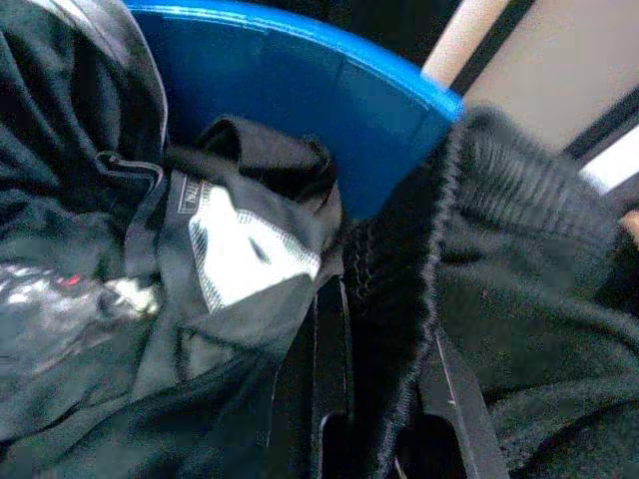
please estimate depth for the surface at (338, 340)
About 7.8 cm
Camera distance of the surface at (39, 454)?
About 14.8 cm
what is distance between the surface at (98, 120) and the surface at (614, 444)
About 23.1 cm
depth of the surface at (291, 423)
About 6.6 cm
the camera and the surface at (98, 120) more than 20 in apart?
No
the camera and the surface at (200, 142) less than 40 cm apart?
Yes
